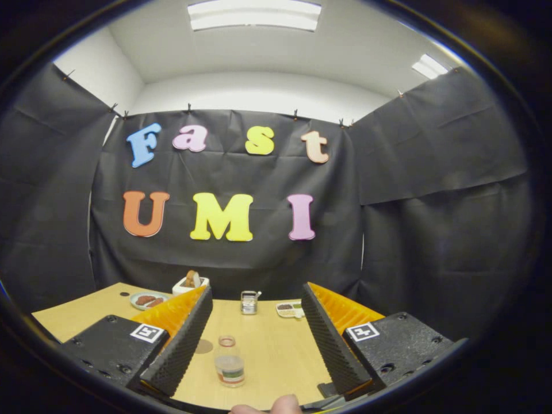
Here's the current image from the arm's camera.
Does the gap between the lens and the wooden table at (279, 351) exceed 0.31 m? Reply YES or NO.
YES
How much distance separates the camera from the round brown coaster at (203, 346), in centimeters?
Maybe 39.8 cm.
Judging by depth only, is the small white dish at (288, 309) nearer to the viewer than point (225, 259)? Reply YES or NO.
YES
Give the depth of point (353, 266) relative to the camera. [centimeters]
I'd estimate 106.1 cm.
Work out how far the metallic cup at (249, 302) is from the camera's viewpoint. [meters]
About 0.704 m from the camera.
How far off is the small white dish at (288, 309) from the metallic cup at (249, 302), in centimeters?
Looks like 17.8 cm.
